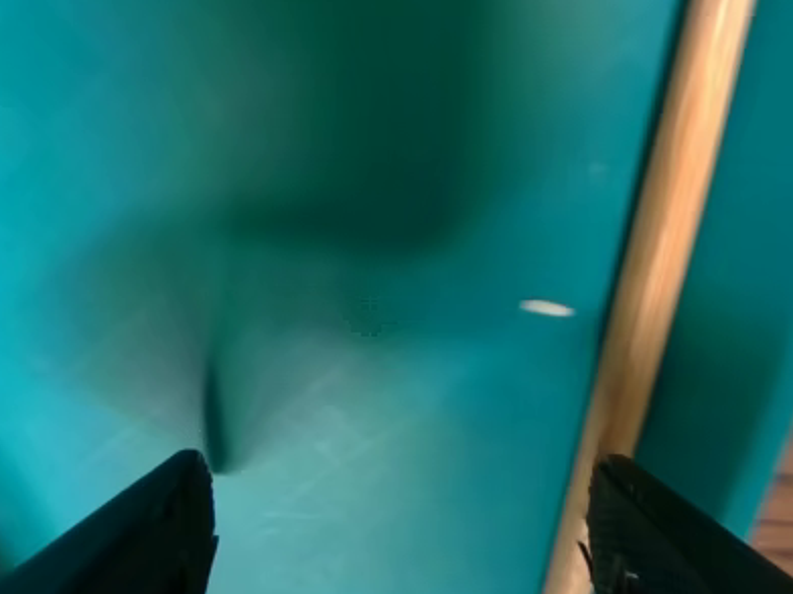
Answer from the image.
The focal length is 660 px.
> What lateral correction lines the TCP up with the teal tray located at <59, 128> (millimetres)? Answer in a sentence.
The side offset from the fingertips to the teal tray located at <59, 128> works out to 43 mm to the left.
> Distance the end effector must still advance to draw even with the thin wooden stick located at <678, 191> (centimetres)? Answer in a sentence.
Moving straight along its axis, the tool tip reaches the level of the thin wooden stick located at <678, 191> after 0.8 cm.
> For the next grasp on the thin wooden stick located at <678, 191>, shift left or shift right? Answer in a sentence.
Relative to my fingers, the thin wooden stick located at <678, 191> is on my right.
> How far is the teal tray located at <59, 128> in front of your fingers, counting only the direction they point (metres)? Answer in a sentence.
To be level with the teal tray located at <59, 128>, the gripper must still advance 0.011 m.
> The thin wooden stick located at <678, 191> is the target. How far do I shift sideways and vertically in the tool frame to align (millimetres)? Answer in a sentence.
To line the gripper up with the thin wooden stick located at <678, 191> in its own frame, it should move 36 mm to the right and 43 mm up.
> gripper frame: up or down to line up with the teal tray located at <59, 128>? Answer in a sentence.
In the gripper's own frame, the vertical direction toward the teal tray located at <59, 128> is up.
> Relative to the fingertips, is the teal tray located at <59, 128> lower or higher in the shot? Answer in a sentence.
In the shot, the teal tray located at <59, 128> appears higher than the fingertips.
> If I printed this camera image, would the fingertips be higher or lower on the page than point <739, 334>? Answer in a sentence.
The fingertips are lower in the camera image.
